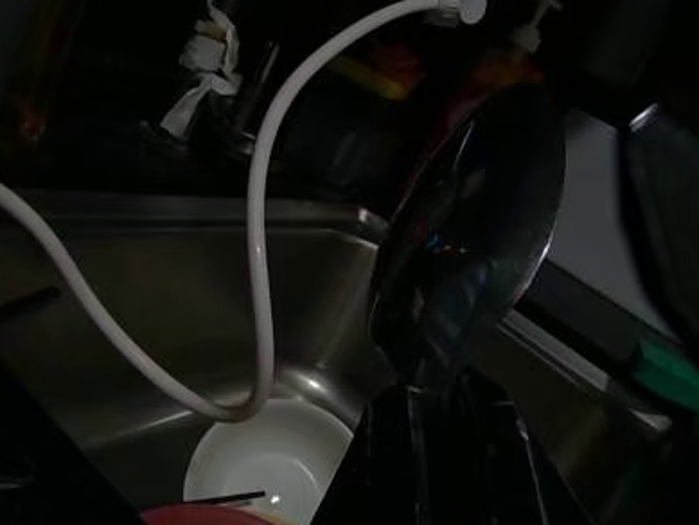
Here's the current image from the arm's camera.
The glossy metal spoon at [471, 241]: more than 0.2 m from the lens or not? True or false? false
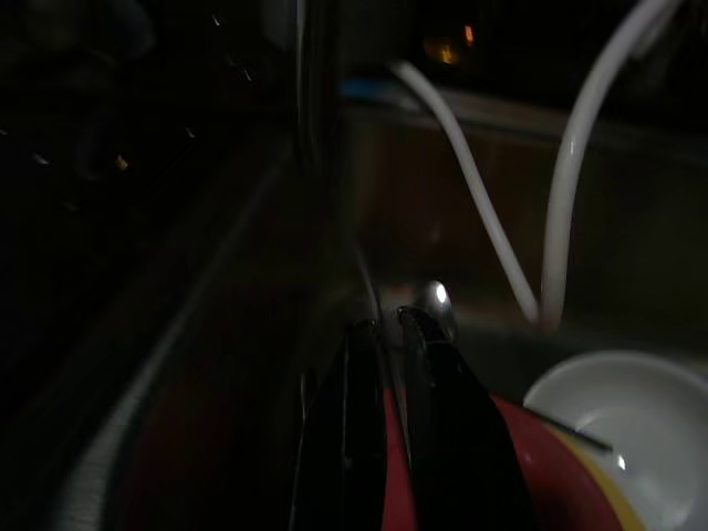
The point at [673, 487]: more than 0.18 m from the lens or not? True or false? true
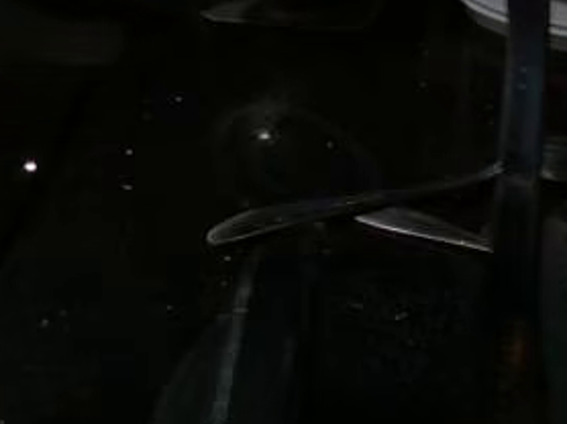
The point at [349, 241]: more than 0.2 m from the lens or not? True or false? true
